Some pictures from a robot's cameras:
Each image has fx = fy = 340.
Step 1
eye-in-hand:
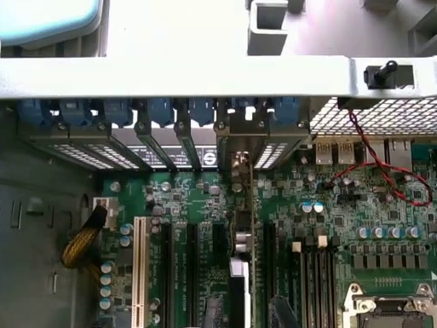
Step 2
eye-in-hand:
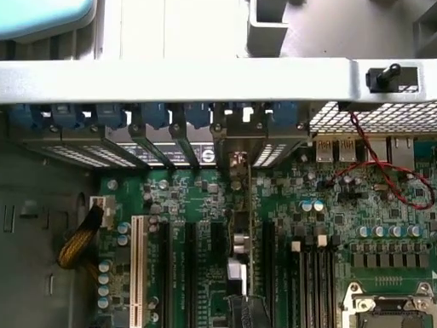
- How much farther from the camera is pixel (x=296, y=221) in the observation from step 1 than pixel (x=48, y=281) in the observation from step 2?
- 6.7 cm.
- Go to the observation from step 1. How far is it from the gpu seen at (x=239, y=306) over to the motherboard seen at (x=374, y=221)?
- 14.3 cm.
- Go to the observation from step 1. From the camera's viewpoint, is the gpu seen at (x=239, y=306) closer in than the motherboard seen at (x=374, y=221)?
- Yes.
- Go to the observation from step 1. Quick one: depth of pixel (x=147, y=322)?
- 25.5 cm.
